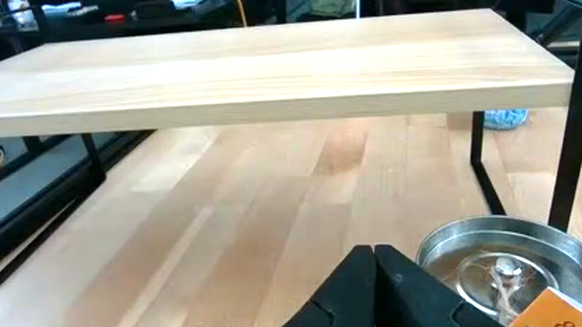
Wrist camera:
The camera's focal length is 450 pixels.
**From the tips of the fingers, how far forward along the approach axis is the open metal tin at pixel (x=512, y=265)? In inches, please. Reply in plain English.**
Along the tool axis, the open metal tin at pixel (x=512, y=265) sits beyond the tool tip by 3.2 inches.

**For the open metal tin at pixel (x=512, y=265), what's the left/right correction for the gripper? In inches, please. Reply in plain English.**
The left/right displacement of the open metal tin at pixel (x=512, y=265) relative to the tool tip is 2.9 inches right.

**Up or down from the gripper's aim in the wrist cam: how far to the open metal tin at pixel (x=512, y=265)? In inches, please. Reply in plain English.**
To line the gripper up with the open metal tin at pixel (x=512, y=265) in its own frame, it must move 1.8 inches down.

